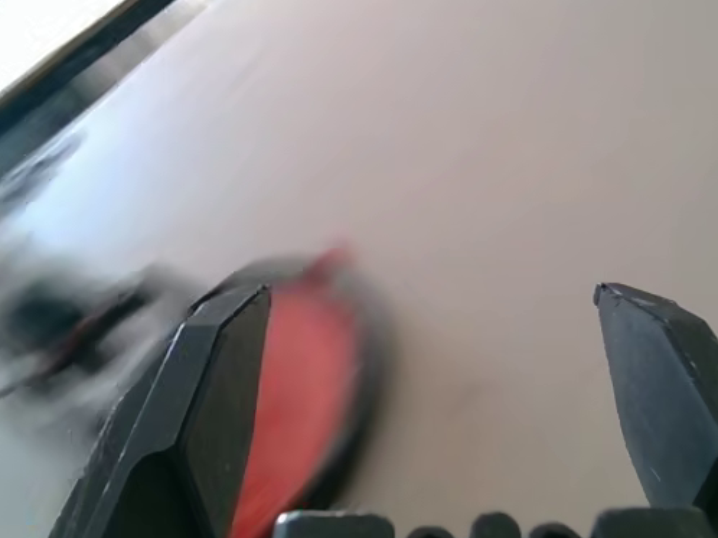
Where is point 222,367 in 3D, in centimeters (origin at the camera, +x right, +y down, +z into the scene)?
(-2.2, 1.6, 9.2)

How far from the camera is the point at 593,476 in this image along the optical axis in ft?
0.733

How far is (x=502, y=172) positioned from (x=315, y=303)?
15.5 cm

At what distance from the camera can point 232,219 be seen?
47.4 centimetres

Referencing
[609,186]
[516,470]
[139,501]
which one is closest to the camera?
[139,501]

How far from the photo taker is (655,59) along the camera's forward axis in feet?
1.328

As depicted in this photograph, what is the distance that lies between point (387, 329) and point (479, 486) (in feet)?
0.360

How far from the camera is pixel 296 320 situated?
35.7cm

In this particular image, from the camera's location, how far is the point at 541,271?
0.310 metres

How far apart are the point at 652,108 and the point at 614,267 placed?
145 mm

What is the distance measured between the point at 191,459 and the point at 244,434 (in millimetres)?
26

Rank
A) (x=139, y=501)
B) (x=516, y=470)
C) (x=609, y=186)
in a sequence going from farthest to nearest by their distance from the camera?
(x=609, y=186), (x=516, y=470), (x=139, y=501)

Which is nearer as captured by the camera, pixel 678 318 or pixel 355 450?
pixel 678 318

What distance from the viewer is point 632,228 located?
1.001ft

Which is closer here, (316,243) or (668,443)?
(668,443)

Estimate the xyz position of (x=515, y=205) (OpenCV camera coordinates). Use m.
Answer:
(0.099, -0.040, 0.355)

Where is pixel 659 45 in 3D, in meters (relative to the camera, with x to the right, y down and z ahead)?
(0.228, -0.170, 0.416)

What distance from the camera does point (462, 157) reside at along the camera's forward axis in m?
0.413

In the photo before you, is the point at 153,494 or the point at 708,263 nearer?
the point at 153,494

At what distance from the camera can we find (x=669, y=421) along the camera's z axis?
0.288 ft

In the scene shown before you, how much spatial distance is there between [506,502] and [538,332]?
8.9 cm

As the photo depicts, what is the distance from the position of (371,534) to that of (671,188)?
0.318 metres

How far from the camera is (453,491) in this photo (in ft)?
0.795
